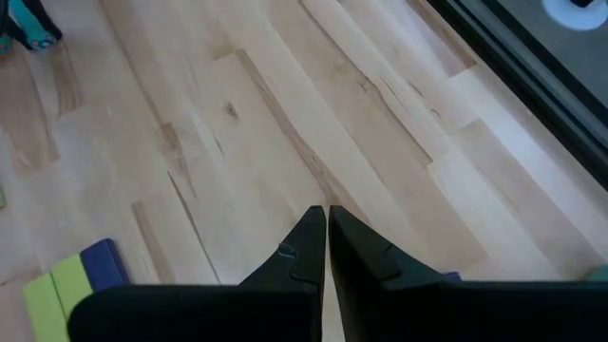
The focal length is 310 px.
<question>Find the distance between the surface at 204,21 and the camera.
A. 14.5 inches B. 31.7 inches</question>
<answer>A</answer>
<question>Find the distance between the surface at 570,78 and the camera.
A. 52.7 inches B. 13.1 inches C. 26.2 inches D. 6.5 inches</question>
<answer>A</answer>
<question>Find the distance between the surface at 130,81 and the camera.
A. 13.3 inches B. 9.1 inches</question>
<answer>A</answer>
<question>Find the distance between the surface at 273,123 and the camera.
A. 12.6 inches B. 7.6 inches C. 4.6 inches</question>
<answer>A</answer>
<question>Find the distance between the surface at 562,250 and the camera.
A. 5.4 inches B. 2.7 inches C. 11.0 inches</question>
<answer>C</answer>
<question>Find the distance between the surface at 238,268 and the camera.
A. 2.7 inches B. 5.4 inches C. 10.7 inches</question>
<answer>C</answer>
